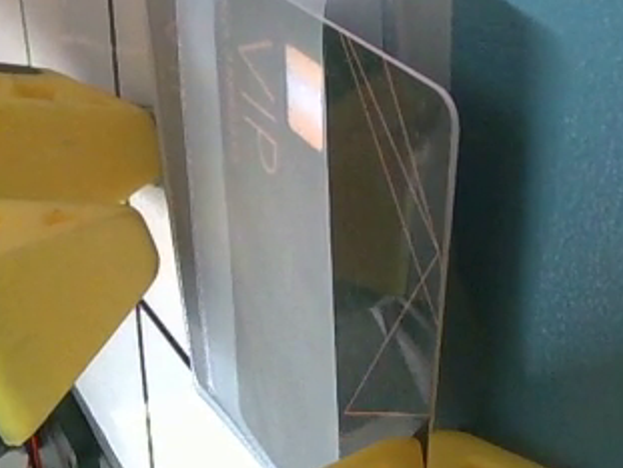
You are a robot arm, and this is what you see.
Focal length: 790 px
Q1. Please report the distance between the lens and point column 305, row 153.
A1. 100 millimeters

Q2. Please report the distance between the lens and point column 335, row 7.
A2. 86 millimeters

Q3. Please report the distance between the lens and point column 73, row 391.
A3. 375 millimeters

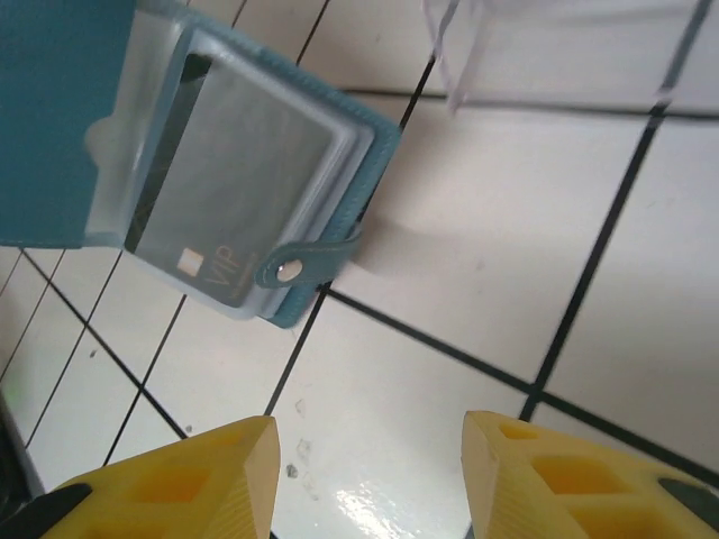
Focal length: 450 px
Q4. Please report the distance between the lens and point column 445, row 510.
A4. 144 millimeters

Q5. Please report the distance between the lens and point column 371, row 74.
A5. 229 millimeters

Q6. Please report the distance between the lens and point column 355, row 428.
A6. 172 millimeters

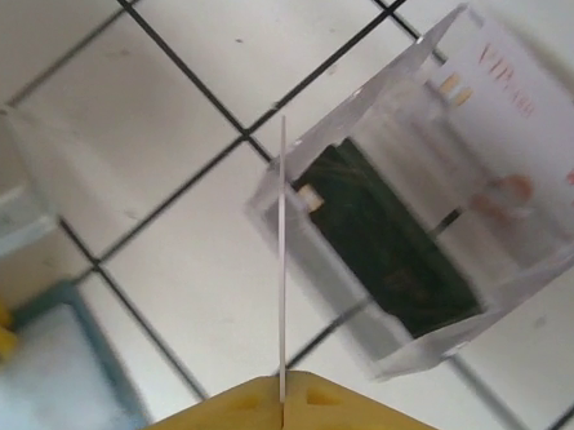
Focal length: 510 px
Q7. Please report the distance between the lens and point column 128, row 140.
A7. 262 millimeters

Q8. Please report the distance between the lens and point column 315, row 143.
A8. 216 millimeters

Q9. Please report the distance between the lens and point column 8, row 318.
A9. 241 millimeters

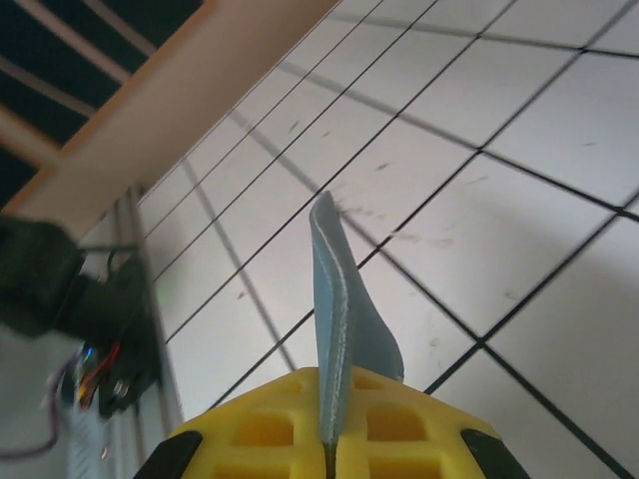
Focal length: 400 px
Q10. Please report the distance between the lens and point column 113, row 42.
A10. 545 millimeters

Q11. Please report the distance between the lens and point column 151, row 18.
A11. 550 millimeters

Q12. Please report the distance between the lens and point column 429, row 217.
A12. 273 millimeters

